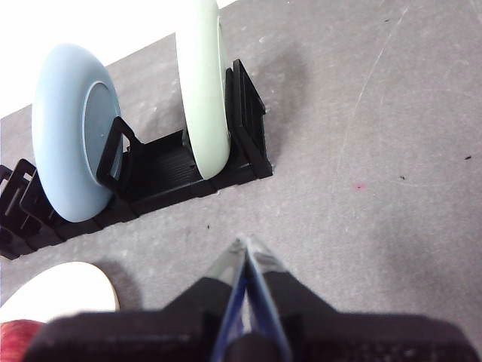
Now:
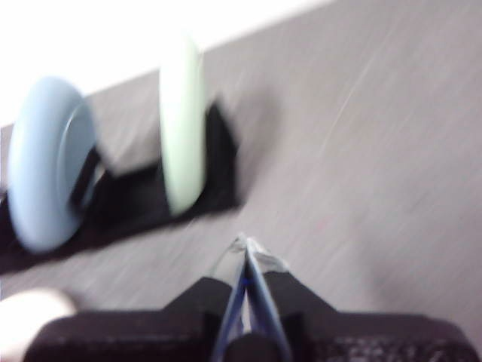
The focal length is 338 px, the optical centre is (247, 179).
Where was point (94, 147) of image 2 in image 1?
[117, 119]
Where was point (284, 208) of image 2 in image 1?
[315, 172]
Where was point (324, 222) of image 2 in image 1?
[358, 185]
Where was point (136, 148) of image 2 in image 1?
[161, 116]
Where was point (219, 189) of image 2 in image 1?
[246, 155]
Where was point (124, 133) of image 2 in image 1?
[148, 101]
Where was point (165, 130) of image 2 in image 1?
[185, 97]
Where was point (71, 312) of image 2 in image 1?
[109, 280]
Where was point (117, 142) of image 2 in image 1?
[141, 113]
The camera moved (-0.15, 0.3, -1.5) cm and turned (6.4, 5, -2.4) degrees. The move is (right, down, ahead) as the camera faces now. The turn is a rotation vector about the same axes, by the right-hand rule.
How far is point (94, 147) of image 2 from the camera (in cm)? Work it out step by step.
In image 1: (117, 119)
Lens distortion: small
With the camera's turn undone = (117, 119) rotated by (-6.4, -5, 2.4) degrees = (86, 150)
Parallax in x = 86 - 94 = -8 px, too small to triangulate
Estimated depth ~ 45.3 cm
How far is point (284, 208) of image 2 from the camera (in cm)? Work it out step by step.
In image 1: (315, 172)
Lens distortion: small
With the camera's turn undone = (315, 172) rotated by (-6.4, -5, 2.4) degrees = (284, 212)
Parallax in y = 212 - 208 = 4 px, too small to triangulate
Estimated depth ~ 37.1 cm
